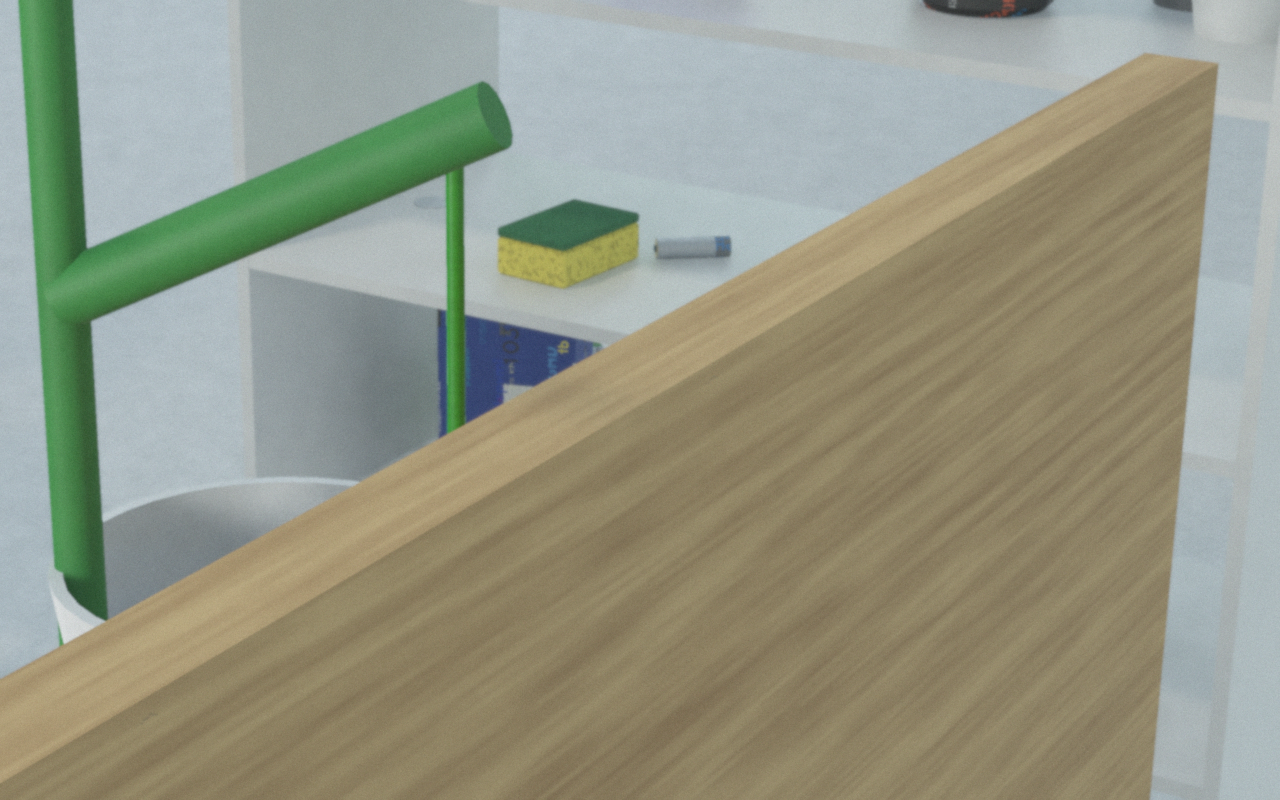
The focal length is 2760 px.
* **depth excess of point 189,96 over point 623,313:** 290 centimeters.
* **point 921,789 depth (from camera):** 63 centimeters.
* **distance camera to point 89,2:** 529 centimeters.
